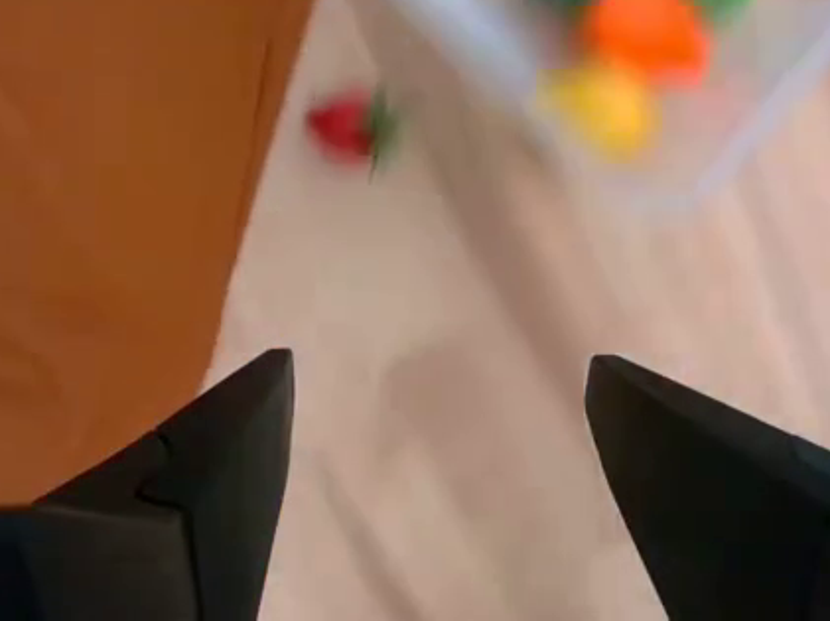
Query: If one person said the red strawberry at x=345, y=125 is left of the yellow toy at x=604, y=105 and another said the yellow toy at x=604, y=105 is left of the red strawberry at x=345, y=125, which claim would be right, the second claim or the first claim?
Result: the first claim
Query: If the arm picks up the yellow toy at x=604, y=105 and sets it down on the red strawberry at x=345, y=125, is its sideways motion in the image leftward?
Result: yes
